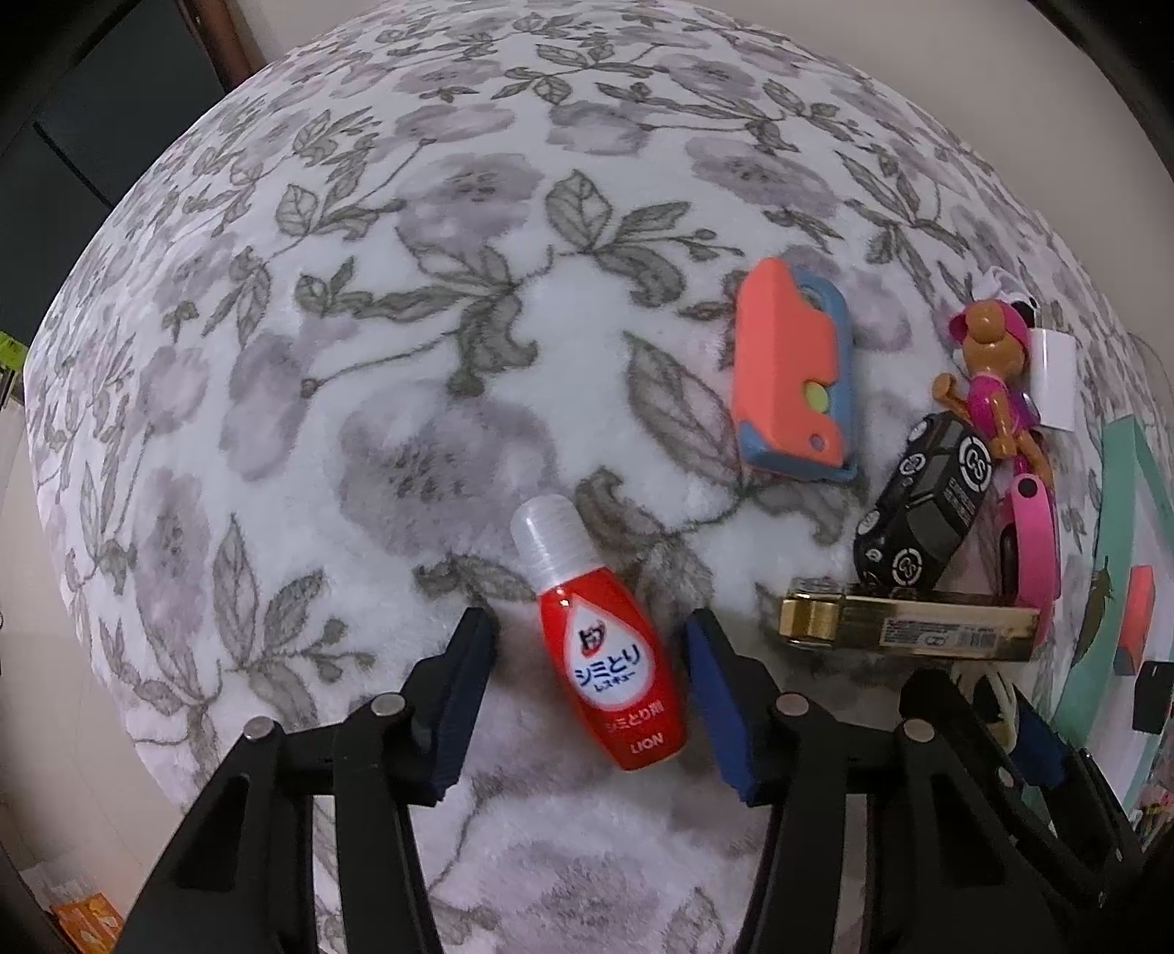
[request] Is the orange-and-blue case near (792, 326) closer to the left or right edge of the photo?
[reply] Right.
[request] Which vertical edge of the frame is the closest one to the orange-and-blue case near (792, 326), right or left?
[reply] Right.
